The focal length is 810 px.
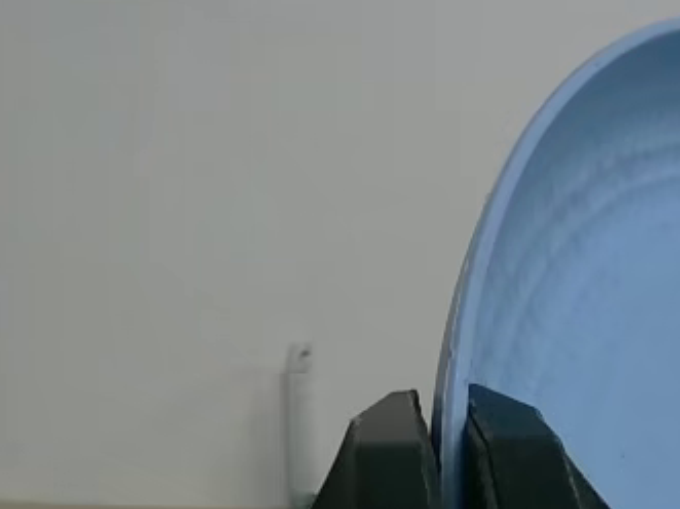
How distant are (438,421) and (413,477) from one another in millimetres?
14

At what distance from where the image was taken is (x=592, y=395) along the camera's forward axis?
0.126 meters

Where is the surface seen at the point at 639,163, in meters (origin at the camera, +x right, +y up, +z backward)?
(0.053, 0.016, -0.145)

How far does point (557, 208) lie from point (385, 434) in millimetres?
69

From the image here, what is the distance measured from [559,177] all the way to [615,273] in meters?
0.019

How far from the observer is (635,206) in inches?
5.65

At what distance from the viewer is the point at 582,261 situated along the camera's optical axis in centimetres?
13.4

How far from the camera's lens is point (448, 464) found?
80mm

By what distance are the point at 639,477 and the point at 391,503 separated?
0.072 m

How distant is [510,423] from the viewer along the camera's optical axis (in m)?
0.080

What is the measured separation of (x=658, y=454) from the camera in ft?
0.420

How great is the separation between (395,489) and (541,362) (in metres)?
0.059

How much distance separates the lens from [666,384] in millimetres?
134

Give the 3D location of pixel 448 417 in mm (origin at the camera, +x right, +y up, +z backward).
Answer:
(11, -17, -83)

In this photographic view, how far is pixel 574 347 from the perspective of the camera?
0.418 feet

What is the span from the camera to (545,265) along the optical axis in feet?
0.423

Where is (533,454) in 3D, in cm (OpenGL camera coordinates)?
(1.8, -1.9, -7.5)
